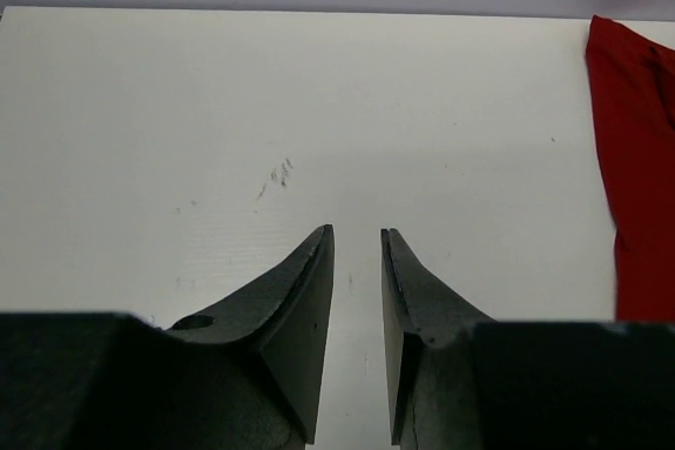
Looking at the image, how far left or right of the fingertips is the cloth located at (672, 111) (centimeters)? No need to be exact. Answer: Right: 28 centimetres.
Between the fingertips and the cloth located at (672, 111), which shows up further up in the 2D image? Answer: The cloth located at (672, 111).
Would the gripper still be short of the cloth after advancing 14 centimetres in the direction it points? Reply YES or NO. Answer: YES.
